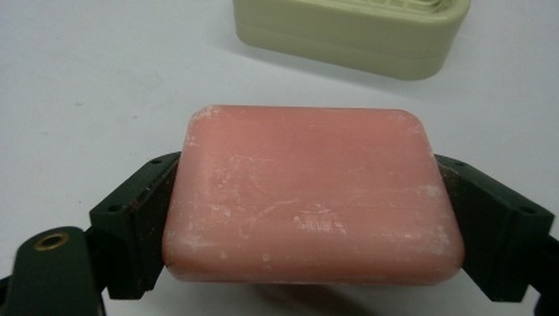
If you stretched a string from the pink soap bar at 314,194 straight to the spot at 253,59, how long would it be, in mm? 117
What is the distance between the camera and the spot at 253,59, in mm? 167
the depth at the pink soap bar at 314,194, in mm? 73
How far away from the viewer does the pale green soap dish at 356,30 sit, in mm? 139
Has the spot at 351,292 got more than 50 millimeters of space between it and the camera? Yes.
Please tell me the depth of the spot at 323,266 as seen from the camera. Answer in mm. 66
